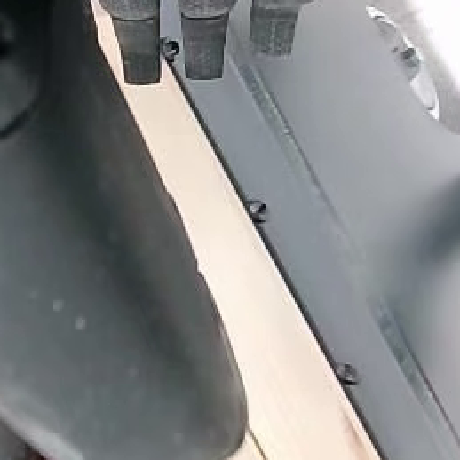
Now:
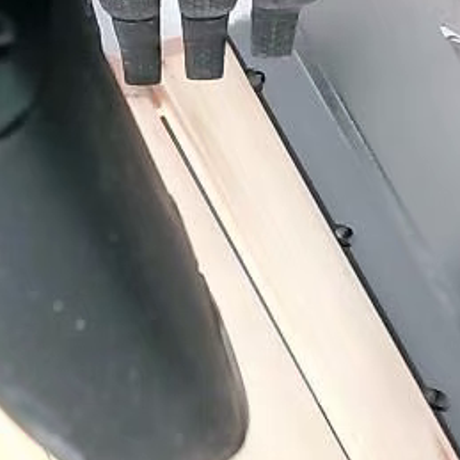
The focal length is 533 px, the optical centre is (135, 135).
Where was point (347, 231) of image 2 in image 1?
[261, 207]
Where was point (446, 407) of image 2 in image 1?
[356, 381]
